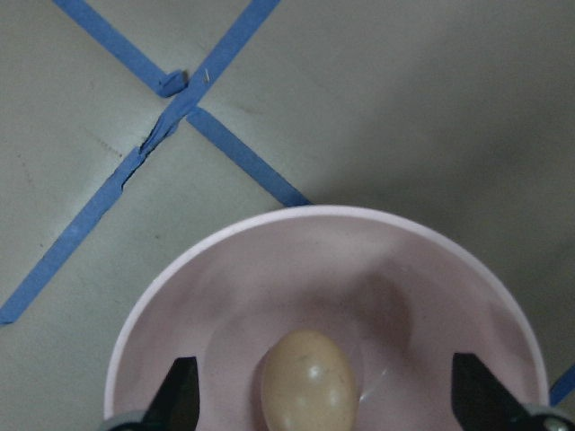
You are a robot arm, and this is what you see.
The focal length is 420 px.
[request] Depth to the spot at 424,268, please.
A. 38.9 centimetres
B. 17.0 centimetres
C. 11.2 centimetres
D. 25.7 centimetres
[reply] B
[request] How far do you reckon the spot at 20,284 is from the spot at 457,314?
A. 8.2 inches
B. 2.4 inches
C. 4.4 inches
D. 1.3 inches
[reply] A
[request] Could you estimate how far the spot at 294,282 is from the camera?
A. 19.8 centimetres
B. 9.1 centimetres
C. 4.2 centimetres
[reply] A
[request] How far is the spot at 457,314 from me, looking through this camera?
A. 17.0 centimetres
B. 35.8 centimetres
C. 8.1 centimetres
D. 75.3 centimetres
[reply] A
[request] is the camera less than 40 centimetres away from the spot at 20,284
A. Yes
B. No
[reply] A
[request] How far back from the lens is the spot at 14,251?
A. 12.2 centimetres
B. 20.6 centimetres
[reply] B
